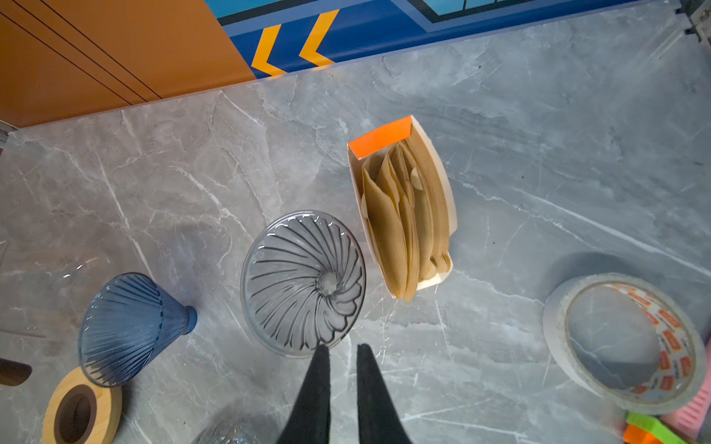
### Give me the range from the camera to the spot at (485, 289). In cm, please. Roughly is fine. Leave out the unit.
25

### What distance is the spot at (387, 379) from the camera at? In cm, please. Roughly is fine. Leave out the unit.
24

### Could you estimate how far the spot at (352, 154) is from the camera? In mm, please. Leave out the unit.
189

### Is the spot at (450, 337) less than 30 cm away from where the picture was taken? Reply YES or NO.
YES

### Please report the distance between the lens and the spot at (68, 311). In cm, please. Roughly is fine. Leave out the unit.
36

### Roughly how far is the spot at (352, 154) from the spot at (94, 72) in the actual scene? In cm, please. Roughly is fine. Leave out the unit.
52

